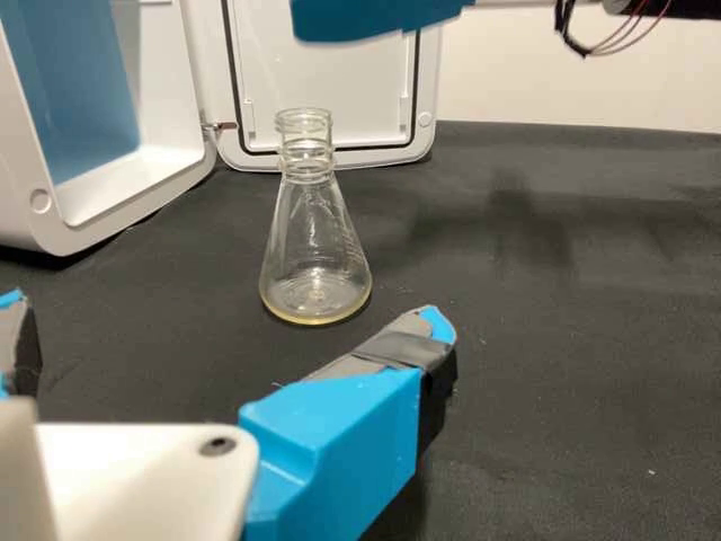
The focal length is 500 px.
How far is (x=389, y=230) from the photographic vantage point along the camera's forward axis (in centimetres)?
46.7

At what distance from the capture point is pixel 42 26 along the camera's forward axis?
0.543 metres

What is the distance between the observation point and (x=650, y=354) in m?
0.312

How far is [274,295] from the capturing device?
0.317 meters

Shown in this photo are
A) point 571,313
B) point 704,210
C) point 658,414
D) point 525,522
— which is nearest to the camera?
point 525,522

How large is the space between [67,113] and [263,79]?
0.233 m

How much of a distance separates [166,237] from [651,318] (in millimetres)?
395

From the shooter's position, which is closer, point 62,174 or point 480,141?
point 62,174

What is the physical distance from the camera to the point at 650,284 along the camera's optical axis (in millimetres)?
382

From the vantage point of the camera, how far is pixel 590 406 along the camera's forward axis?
0.900 ft

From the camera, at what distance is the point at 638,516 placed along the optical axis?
0.219m

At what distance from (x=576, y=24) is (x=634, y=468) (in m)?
0.643

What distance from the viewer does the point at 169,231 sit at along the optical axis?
469 mm

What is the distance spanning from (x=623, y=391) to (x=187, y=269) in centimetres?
31.8

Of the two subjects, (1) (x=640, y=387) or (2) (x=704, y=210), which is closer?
(1) (x=640, y=387)

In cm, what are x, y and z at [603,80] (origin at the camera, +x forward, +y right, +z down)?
(71.9, 34.5, -27.0)

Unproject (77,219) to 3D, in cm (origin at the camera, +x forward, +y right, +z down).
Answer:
(42.3, -23.3, -4.4)
